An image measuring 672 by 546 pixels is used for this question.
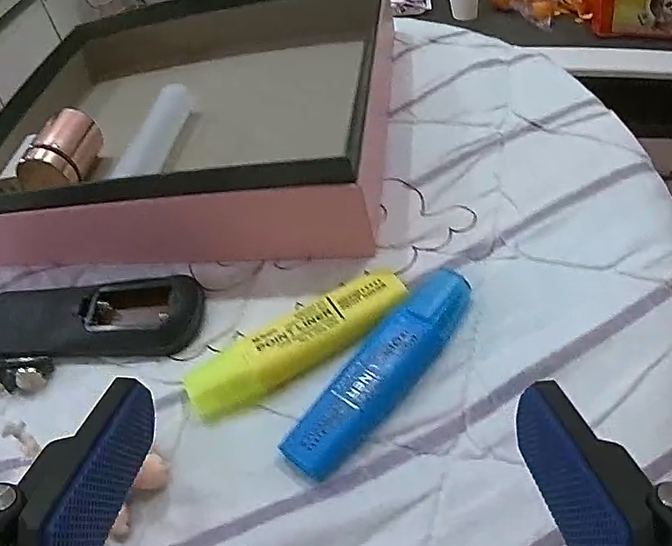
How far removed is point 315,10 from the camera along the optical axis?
1.267 feet

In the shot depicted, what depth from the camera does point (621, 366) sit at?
0.640 ft

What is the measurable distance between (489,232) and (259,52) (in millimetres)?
260

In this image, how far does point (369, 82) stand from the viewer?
269 mm

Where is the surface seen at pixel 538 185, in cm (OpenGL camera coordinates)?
(10.4, 4.4, -26.4)

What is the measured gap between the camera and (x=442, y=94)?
1.079ft

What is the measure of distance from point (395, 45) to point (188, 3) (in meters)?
0.175

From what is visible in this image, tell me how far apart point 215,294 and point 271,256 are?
3.4cm

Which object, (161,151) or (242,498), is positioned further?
(161,151)

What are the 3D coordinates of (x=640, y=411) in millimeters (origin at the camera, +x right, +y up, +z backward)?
(118, -55, -182)

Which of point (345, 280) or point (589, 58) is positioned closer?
point (345, 280)

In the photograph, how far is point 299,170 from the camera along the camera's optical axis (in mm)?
226

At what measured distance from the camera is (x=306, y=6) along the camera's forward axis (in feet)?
1.265

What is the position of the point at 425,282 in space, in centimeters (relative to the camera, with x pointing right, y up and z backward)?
(3.8, -0.4, -23.0)

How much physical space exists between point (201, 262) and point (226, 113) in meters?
0.133

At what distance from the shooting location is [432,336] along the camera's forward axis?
0.697 ft

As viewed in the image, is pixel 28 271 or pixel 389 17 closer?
pixel 28 271

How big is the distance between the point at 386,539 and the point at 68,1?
4.203ft

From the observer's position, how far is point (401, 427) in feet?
0.657

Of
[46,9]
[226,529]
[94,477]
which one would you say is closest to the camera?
[94,477]

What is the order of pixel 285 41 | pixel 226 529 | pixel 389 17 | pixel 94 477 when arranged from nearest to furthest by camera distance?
1. pixel 94 477
2. pixel 226 529
3. pixel 389 17
4. pixel 285 41

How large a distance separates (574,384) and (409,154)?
16.1cm

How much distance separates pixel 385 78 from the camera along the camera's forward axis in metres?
0.322
